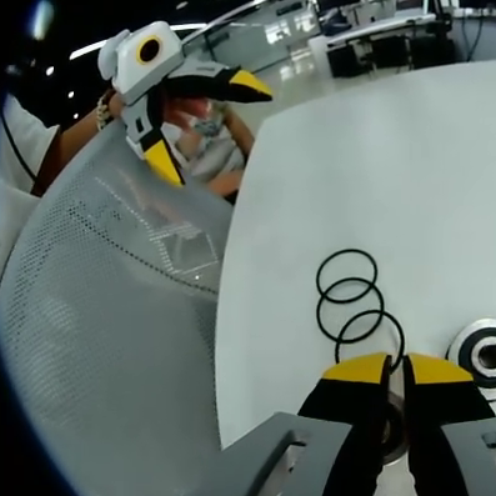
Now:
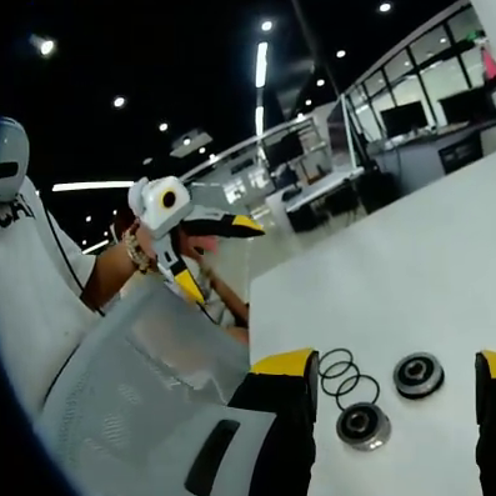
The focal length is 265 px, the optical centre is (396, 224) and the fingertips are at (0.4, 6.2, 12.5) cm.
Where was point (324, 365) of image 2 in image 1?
[327, 276]
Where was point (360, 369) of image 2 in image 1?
[382, 297]
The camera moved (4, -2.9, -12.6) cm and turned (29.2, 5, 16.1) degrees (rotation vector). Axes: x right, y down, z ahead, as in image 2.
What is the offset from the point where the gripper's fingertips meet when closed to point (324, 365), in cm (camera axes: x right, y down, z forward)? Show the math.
In image 1: (327, 276)
Lens distortion: too large to triangulate
Depth ≈ 25.7 cm
Right of the camera ≈ -8.1 cm
Down from the camera ≈ 15.7 cm
Offset = (right, down, depth) - fingertips = (-8.1, 15.7, 25.7) - (0.4, 6.2, 12.5) = (-8.5, 9.5, 13.2) cm
Between the fingers? no
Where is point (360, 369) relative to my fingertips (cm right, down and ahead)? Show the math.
In image 1: (382, 297)
Lens distortion: too large to triangulate
Depth ≈ 23.9 cm
Right of the camera ≈ -3.7 cm
Down from the camera ≈ 14.7 cm
Offset = (right, down, depth) - fingertips = (-3.7, 14.7, 23.9) - (0.4, 6.2, 12.5) = (-4.1, 8.5, 11.4) cm
Between the fingers? no
